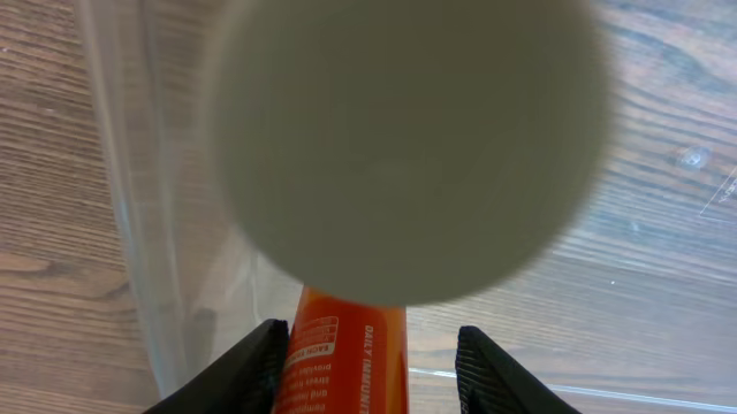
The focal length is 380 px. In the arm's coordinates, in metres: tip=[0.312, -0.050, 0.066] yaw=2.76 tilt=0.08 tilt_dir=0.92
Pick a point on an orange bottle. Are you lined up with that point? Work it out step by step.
Orange bottle: pixel (344, 357)
Spot straight below the gripper: (372, 200)
Offset right in the picture ≈ -0.004 m
Offset up in the picture ≈ 0.013 m (measured in the arm's xy plane; from this camera angle, the point appears below the landing spot)
Picture right, in the arm's axes = (cos(yaw), sin(yaw)) = (cos(2.76), sin(2.76)) = (-0.928, 0.372)
Picture up, in the arm's axes = (-sin(yaw), cos(yaw)) = (-0.372, -0.928)
Move = offset right * picture right + offset up * picture up = -0.004 * (-0.928, 0.372) + 0.013 * (-0.372, -0.928) = (-0.001, -0.014) m
Target = tip + move = (0.312, -0.050) + (-0.001, -0.014) = (0.311, -0.064) m
Length of the move = sqrt((-0.001)^2 + (-0.014)^2) = 0.014 m
Lined up (within 0.02 m)? 0.014 < 0.02, so yes
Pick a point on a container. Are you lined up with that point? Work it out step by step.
Container: pixel (139, 230)
Spot straight below the gripper: (372, 200)
Offset right in the picture ≈ -0.107 m
Offset up in the picture ≈ -0.019 m
Picture right, in the arm's axes = (cos(yaw), sin(yaw)) = (cos(2.76), sin(2.76)) = (-0.928, 0.372)
Picture up, in the arm's axes = (-sin(yaw), cos(yaw)) = (-0.372, -0.928)
Move = offset right * picture right + offset up * picture up = -0.107 * (-0.928, 0.372) + (-0.019) * (-0.372, -0.928) = (0.106, -0.022) m
Target = tip + move = (0.312, -0.050) + (0.106, -0.022) = (0.418, -0.072) m
Length of the move = sqrt(0.106^2 + (-0.022)^2) = 0.108 m
Lined up (within 0.02 m)? 0.108 >= 0.02, so no
